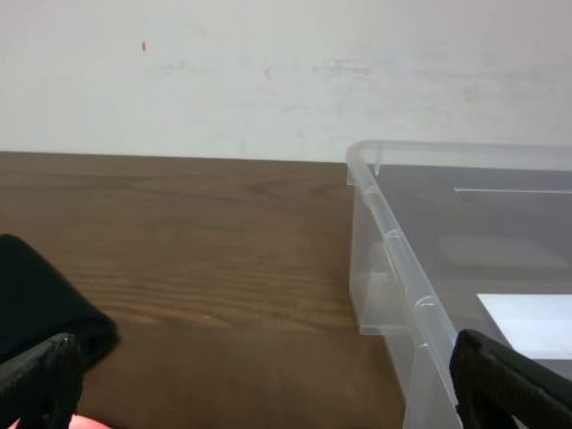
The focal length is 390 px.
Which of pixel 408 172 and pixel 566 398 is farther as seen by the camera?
pixel 408 172

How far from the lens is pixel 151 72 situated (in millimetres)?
553

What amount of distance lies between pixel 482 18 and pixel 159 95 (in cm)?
45.4

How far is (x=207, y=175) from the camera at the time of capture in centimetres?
56.7

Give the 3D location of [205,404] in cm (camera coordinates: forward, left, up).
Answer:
(26.0, 5.5, -13.0)

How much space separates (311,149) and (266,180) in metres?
0.10

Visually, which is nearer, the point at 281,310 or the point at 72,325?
the point at 72,325

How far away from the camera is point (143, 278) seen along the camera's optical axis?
1.205 feet

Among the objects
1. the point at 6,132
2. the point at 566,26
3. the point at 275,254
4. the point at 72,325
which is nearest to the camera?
the point at 72,325

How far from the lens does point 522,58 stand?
0.54 metres

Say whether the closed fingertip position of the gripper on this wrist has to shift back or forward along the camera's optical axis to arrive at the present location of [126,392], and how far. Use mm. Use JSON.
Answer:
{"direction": "forward", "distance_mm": 168}

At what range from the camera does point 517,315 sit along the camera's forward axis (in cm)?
35.0

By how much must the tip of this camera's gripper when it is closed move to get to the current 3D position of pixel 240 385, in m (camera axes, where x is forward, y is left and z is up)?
(0.180, 0.026, -0.089)

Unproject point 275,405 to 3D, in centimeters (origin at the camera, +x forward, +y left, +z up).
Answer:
(26.4, 0.7, -13.1)

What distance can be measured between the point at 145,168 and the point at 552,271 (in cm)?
52.8

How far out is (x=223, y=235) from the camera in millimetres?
438

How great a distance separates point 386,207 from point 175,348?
194mm

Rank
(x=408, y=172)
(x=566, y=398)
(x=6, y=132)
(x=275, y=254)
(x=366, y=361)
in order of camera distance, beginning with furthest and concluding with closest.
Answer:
(x=6, y=132)
(x=275, y=254)
(x=408, y=172)
(x=366, y=361)
(x=566, y=398)

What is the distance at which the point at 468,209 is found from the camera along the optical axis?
0.37m

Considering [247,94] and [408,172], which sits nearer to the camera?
[408,172]

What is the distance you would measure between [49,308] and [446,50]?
55.1 centimetres

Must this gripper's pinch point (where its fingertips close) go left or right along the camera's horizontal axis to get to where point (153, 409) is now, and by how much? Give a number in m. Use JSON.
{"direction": "left", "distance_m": 0.082}

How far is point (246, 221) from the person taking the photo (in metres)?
0.47

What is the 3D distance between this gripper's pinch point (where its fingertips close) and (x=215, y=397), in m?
0.20

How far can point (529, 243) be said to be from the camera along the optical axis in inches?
15.68

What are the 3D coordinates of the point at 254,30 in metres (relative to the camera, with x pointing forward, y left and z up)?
(0.522, 0.044, 0.250)

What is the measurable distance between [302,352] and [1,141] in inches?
24.54
